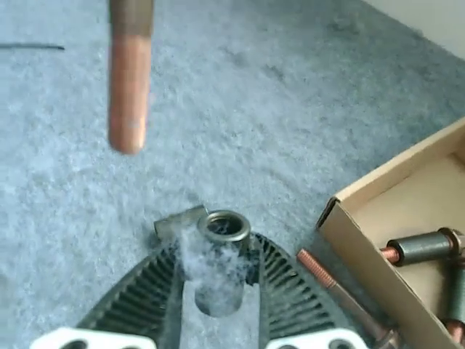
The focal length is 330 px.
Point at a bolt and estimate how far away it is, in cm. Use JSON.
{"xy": [441, 243], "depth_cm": 21.1}
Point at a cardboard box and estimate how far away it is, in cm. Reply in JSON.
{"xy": [412, 195], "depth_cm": 25.1}
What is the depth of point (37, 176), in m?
0.227
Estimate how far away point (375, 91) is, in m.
0.320
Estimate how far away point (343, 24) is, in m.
0.385
